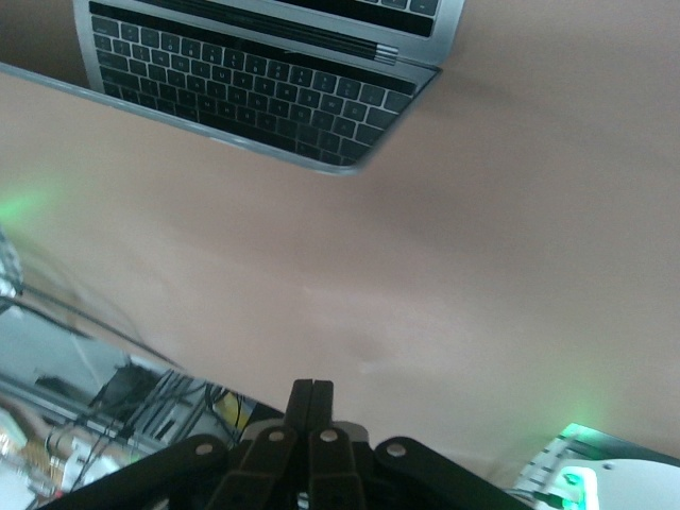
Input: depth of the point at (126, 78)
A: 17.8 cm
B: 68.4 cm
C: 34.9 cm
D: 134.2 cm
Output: C
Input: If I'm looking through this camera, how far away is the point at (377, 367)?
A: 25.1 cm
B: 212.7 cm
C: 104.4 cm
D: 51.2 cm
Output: D
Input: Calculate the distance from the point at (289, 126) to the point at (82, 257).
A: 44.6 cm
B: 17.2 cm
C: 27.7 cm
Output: A
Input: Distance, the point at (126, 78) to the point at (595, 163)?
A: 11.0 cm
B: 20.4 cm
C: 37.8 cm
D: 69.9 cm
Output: C
